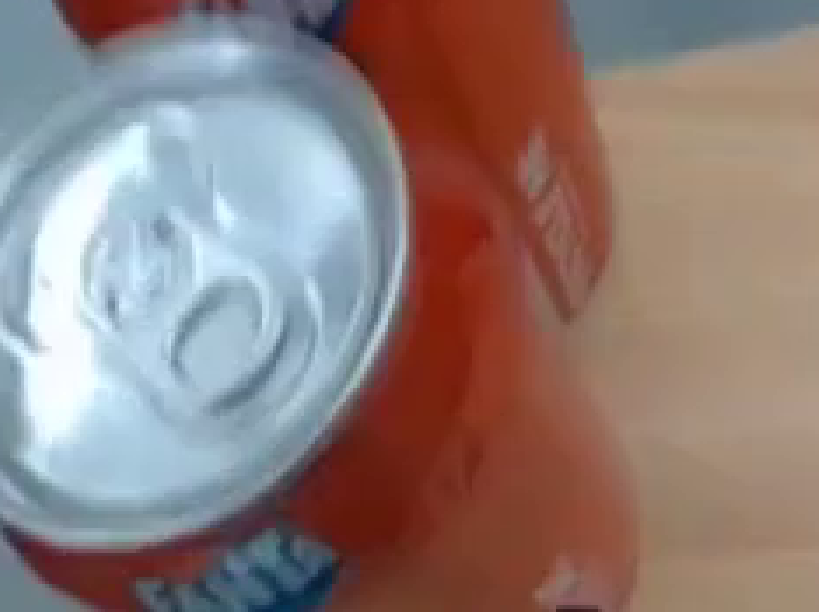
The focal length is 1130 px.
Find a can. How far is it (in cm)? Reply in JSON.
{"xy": [260, 410], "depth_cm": 10.2}
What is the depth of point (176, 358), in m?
0.10
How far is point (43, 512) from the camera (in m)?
0.10
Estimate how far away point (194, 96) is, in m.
0.11
